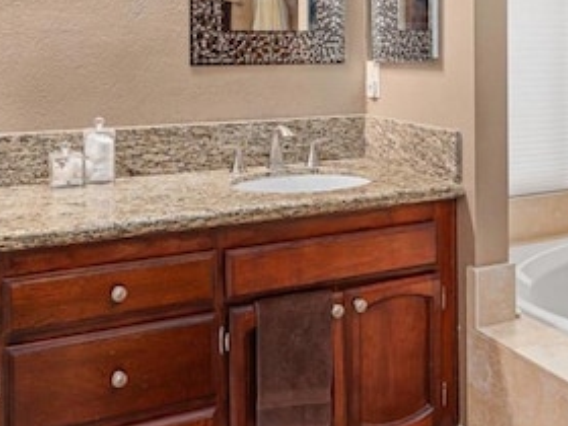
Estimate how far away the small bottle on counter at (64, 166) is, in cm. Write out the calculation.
Opposite edges: (65, 144), (65, 187)
Actual size ≈ 12.9 cm
Apparent size = 187 − 144 = 43 px
Focal length ≈ 750 px
Distance = focal length × actual size ÷ apparent size = 750 × 12.9 ÷ 43 = 225.0 cm
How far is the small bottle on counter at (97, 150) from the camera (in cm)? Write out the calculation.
Opposite edges: (99, 117), (99, 184)
Actual size ≈ 20.7 cm
Apparent size = 184 − 117 = 67 px
Distance = focal length × actual size ÷ apparent size = 750 × 20.7 ÷ 67 = 231.7 cm
